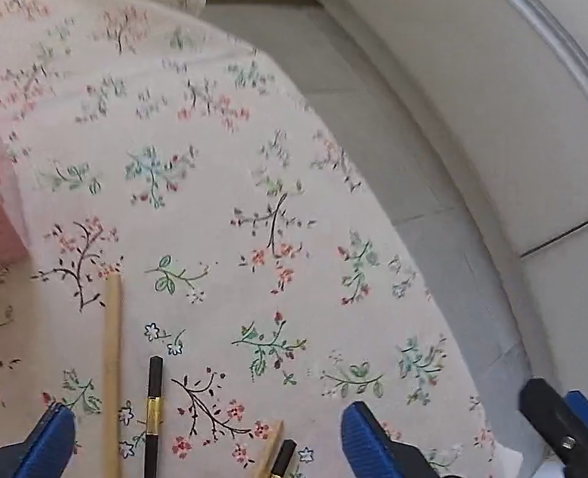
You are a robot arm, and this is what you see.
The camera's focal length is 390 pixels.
Tell me the distance from the viewpoint to the spot at (x=42, y=346). Give it in m. A rough figure will do. Answer in a sentence.
I'd estimate 0.17 meters.

Tell me which of the spot at (x=466, y=112) and the wooden chopstick at (x=114, y=463) is more distant from the lens. Answer in a sentence.
The spot at (x=466, y=112) sits farther back.

